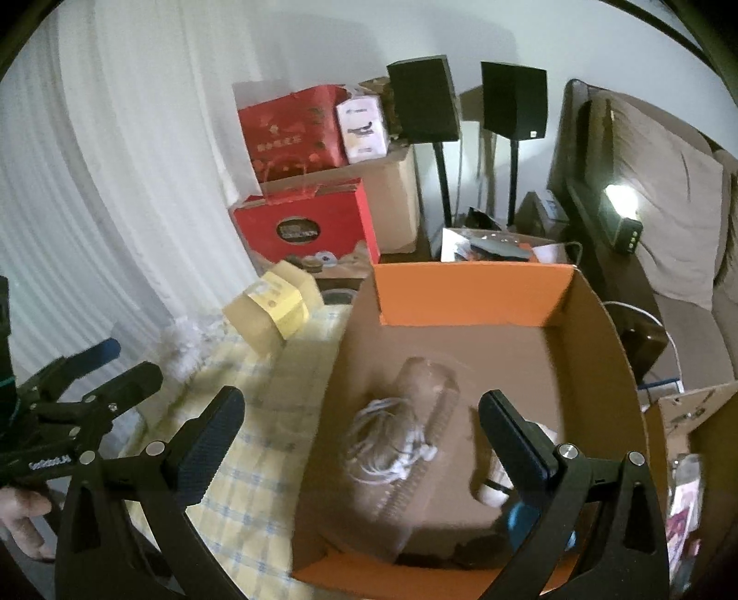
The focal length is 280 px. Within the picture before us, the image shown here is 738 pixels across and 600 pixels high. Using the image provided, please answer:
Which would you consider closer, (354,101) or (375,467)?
(375,467)

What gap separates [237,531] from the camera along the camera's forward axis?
206 mm

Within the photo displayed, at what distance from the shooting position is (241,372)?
359 mm

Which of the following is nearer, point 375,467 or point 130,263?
point 375,467

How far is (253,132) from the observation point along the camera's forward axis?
55.9cm

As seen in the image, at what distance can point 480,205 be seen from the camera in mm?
973

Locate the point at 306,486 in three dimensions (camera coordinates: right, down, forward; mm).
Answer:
(-37, 123, 163)

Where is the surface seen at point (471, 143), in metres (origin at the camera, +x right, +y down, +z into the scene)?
(0.380, -0.564, 0.814)

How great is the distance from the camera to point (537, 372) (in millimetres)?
272

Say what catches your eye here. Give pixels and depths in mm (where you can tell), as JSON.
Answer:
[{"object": "clear plastic bag", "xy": [424, 383]}, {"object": "orange box", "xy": [465, 294], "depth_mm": 306}]

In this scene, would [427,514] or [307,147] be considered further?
[307,147]

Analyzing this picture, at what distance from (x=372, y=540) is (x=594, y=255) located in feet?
2.131

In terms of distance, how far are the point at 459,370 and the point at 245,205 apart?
63.1 cm

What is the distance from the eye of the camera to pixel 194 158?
1.424 ft

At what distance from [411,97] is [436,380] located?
2.024 ft

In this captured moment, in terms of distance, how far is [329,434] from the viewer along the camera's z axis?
0.203m

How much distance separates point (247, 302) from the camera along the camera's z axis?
1.191 ft

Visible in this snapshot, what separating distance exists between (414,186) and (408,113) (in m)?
0.241
